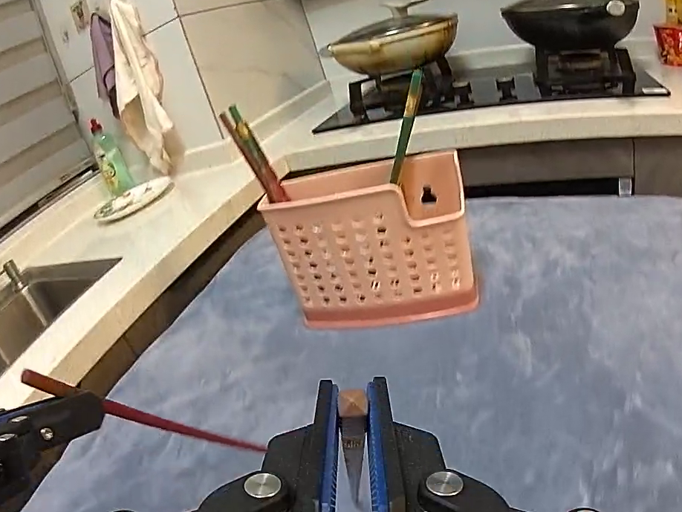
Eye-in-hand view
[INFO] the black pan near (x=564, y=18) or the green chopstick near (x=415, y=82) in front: the green chopstick
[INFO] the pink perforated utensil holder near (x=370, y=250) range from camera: 0.42 meters
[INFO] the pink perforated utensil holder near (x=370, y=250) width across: 0.18 meters
